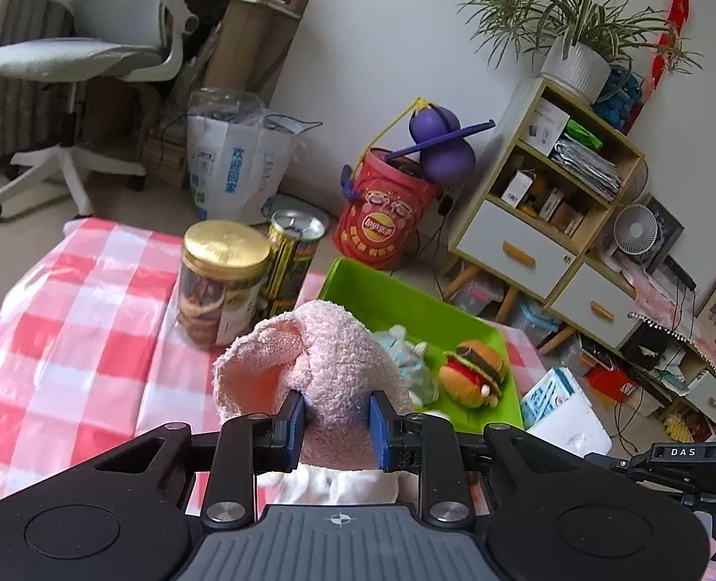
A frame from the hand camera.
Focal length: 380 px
(1) Is the spot at pixel (615, 442) at a shallower depth than the spot at pixel (521, 361)? Write 1 for yes and 0 for no.
Solution: 0
(2) Estimate the distance that separates the spot at pixel (354, 245) and the spot at pixel (615, 442). Answer in inches.
Solution: 46.6 in or so.
(3) From where the camera stands, is the spot at pixel (211, 198) or the spot at pixel (354, 245) closer?
Solution: The spot at pixel (211, 198) sits closer.
(4) Say the depth of the spot at pixel (526, 517). Answer in inches.
Solution: 2.1 in from the camera.
